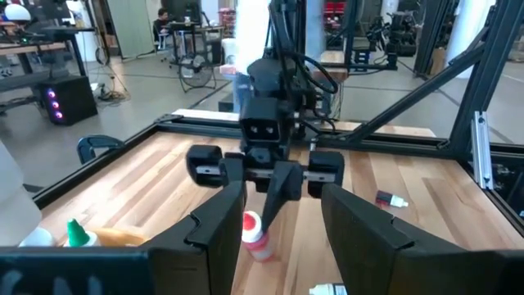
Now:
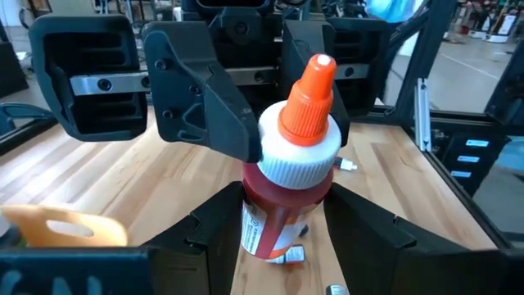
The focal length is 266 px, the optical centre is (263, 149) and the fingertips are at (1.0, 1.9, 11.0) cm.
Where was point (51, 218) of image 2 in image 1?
[129, 242]
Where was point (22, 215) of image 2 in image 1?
[108, 237]
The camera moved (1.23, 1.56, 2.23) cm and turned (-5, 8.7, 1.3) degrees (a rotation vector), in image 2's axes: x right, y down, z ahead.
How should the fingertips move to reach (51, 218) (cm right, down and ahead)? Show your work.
Same point in image 1: (129, 242)
Lens distortion: small
With the camera's turn undone = (129, 242) rotated by (5, -8.7, -1.3) degrees = (81, 228)
Disparity in x = 81 - 51 = 30 px
Pixels from centre = 81 - 263 = -182 px
Depth = (focal length × move right - pixels from centre × move ahead) / disparity = (266 × 1.23 - (-182) × 2.23) / 30 = (327.18 - (-405.86)) / 30 = 733.04 / 30 = 24.4 cm
Right of the camera ≈ -19.8 cm
Down from the camera ≈ 6.4 cm
Offset = (right, down, depth) - fingertips = (-19.8, 6.4, 24.4) - (1.0, 1.9, 11.0) = (-20.8, 4.5, 13.4) cm
Is that point where the fingertips would close? no
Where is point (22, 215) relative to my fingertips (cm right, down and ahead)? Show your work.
Same point in image 1: (108, 237)
Lens distortion: small
With the camera's turn undone = (108, 237) rotated by (5, -8.7, -1.3) degrees = (56, 224)
Disparity in x = 56 - 22 = 34 px
Pixels from centre = 56 - 263 = -207 px
Depth = (focal length × move right - pixels from centre × move ahead) / disparity = (266 × 1.23 - (-207) × 2.23) / 34 = (327.18 - (-461.61)) / 34 = 788.79 / 34 = 23.2 cm
Right of the camera ≈ -21.3 cm
Down from the camera ≈ 5.8 cm
Offset = (right, down, depth) - fingertips = (-21.3, 5.8, 23.2) - (1.0, 1.9, 11.0) = (-22.3, 3.9, 12.2) cm
Is that point where the fingertips would close? no
